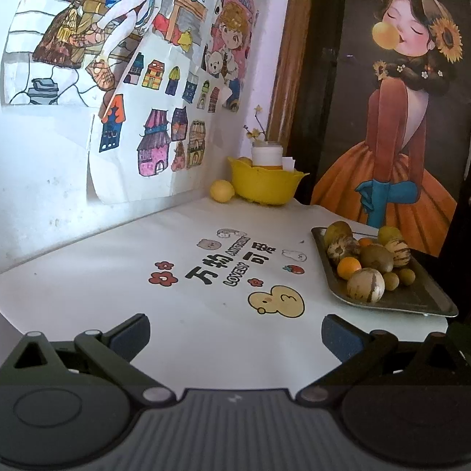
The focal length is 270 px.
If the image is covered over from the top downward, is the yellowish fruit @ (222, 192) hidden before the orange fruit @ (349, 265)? Yes.
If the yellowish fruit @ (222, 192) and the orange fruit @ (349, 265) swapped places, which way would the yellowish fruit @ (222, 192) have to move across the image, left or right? Right.
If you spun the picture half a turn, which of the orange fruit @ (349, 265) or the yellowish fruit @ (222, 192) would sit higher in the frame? The orange fruit.
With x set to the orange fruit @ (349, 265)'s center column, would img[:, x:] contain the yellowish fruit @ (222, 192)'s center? No.
